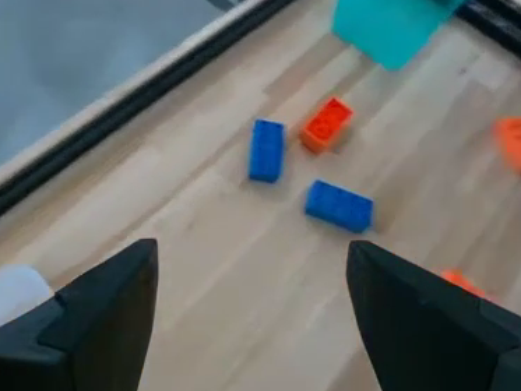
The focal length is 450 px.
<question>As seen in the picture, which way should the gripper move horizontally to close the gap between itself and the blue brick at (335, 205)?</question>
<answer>right</answer>
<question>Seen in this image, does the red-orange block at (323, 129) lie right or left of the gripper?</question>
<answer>right</answer>
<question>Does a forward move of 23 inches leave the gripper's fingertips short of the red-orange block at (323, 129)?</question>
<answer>no</answer>
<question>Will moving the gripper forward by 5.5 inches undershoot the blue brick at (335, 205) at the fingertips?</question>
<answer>yes</answer>
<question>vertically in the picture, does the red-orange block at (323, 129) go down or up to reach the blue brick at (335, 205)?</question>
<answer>down</answer>
